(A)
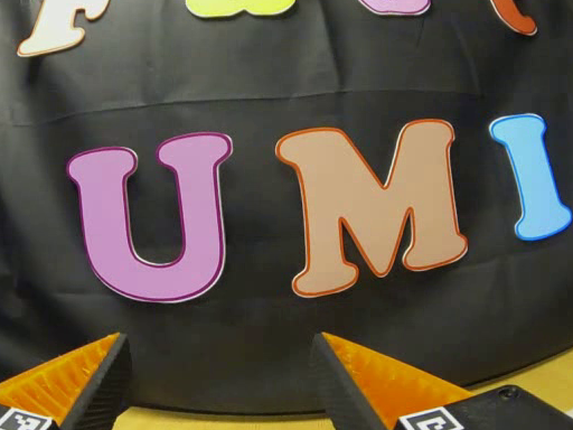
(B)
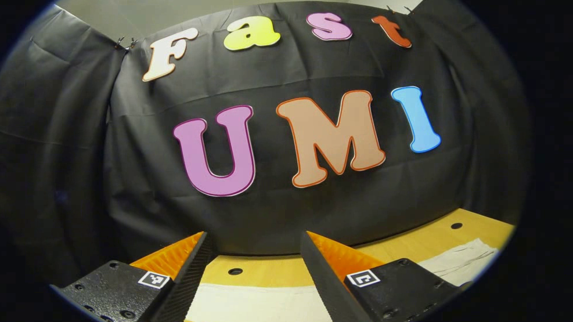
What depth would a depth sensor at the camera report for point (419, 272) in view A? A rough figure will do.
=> 573 mm
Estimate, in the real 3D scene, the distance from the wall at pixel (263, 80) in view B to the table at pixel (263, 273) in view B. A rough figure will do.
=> 734 mm
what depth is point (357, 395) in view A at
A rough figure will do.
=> 104 mm
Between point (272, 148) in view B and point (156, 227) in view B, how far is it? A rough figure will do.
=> 582 mm
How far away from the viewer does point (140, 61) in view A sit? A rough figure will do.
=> 560 mm
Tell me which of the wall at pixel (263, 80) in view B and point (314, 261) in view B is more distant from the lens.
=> the wall at pixel (263, 80) in view B
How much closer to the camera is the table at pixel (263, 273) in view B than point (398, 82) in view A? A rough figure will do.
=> 100 mm
